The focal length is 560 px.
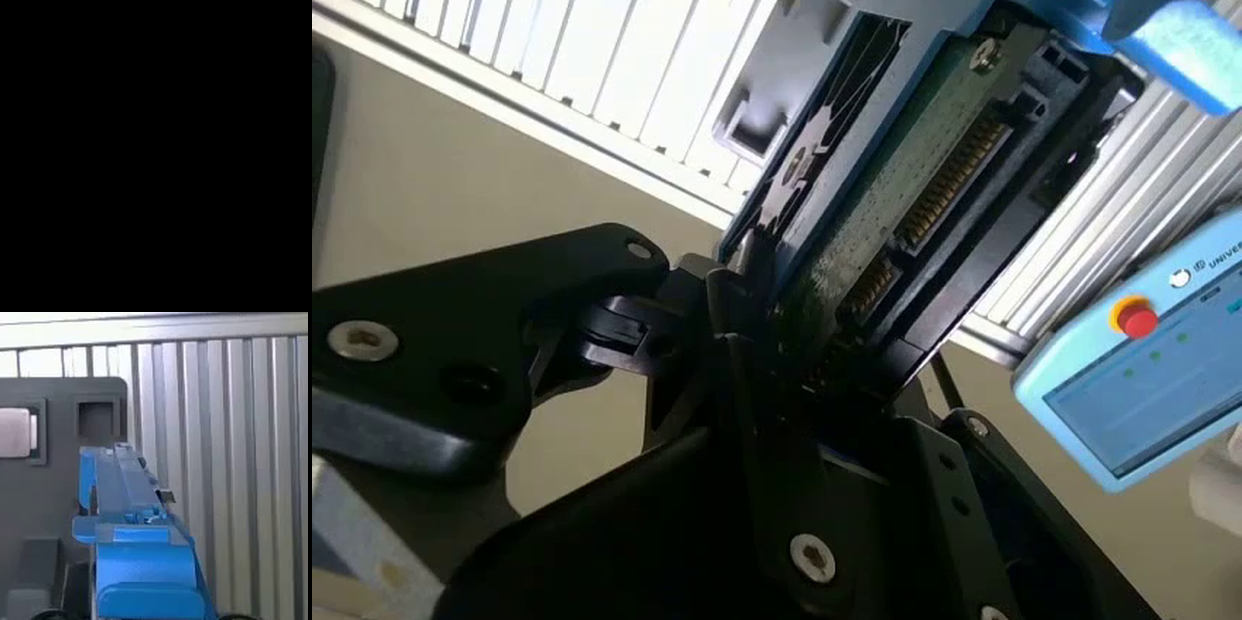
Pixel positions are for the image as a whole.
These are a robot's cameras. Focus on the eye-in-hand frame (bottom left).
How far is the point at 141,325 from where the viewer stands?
1.585 feet

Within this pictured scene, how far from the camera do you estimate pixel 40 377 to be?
472 mm

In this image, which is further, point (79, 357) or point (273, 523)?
point (273, 523)

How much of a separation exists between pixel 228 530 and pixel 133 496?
38.1 centimetres

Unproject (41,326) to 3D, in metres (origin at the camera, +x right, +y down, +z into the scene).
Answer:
(-0.097, -0.120, 0.469)

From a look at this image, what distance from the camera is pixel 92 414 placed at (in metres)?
0.476

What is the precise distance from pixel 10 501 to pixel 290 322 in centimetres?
29.1

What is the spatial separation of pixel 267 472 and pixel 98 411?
162mm

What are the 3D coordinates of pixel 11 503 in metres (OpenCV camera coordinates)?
(-0.124, 0.033, 0.482)

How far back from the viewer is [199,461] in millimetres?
509

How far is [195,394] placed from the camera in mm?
499

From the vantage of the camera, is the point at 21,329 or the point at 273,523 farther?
the point at 273,523

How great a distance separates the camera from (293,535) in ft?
1.750

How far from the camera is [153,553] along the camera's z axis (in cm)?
11.5

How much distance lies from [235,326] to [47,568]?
260 mm

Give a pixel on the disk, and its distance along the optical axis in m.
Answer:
(136, 592), 0.109 m

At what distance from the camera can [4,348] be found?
0.467 meters
